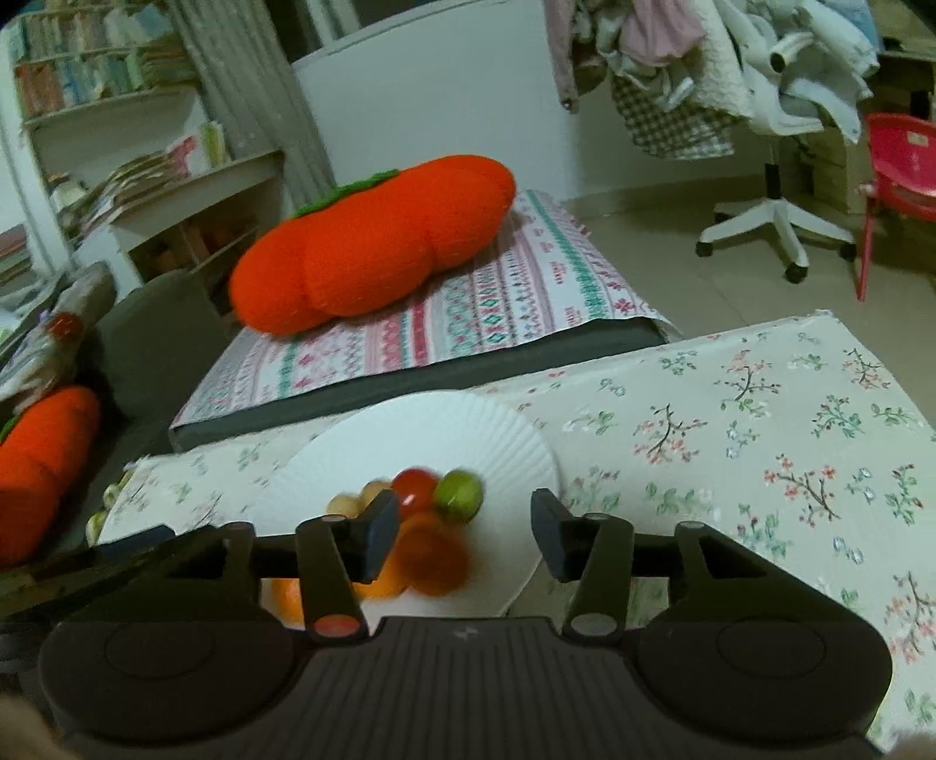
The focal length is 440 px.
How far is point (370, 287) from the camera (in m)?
0.385
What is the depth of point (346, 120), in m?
1.538
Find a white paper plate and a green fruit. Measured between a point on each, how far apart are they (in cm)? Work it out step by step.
White paper plate: at (440, 431), depth ≈ 31.0 cm
Green fruit: at (460, 491), depth ≈ 24.8 cm
Gap across the image ≈ 3.4 cm
Depth gap = 31.0 − 24.8 = 6.2 cm
Distance = √(gap across the image² + depth gap²) = √(3.4² + 6.2²) = 7.1 cm
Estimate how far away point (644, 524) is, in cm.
23.5
